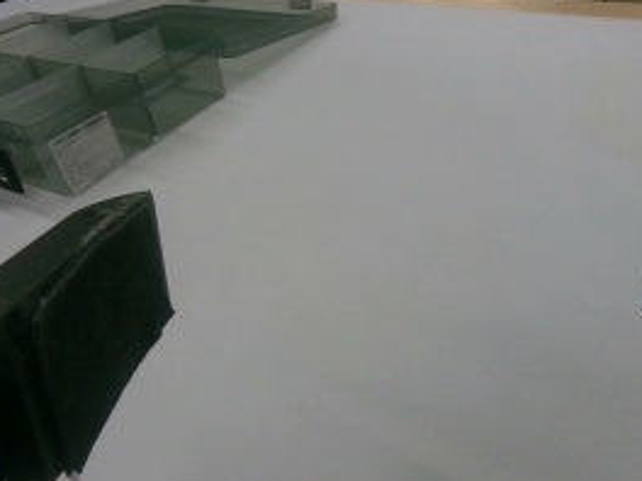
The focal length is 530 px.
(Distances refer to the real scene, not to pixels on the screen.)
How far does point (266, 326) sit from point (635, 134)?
0.200 m

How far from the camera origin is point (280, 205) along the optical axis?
9.84 inches

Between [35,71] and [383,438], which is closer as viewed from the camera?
[383,438]

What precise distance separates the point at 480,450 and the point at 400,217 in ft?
0.356

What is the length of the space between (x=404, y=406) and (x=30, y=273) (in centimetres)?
11.9

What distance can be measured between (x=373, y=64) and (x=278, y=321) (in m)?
0.229

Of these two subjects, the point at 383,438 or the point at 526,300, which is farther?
the point at 526,300

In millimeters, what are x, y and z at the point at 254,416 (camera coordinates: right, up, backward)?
(-20, -54, -166)

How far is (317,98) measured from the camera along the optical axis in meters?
0.332

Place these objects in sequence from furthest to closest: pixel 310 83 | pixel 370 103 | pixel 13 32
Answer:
pixel 13 32
pixel 310 83
pixel 370 103

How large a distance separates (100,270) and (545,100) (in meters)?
0.276

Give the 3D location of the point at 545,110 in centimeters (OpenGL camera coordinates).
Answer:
(12.3, 7.1, -27.7)

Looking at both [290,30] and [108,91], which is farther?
[290,30]

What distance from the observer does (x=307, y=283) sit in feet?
0.681

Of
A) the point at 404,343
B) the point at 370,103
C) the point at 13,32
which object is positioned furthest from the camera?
the point at 13,32

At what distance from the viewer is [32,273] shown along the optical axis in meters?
0.068

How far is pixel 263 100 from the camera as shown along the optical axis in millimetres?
342

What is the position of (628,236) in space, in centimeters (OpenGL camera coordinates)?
(12.0, 0.1, -19.5)

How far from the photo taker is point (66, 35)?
400 millimetres

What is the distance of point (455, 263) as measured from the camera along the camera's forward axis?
7.95 inches

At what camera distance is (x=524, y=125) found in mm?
269

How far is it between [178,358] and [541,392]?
0.394 ft

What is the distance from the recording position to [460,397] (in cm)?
15.8
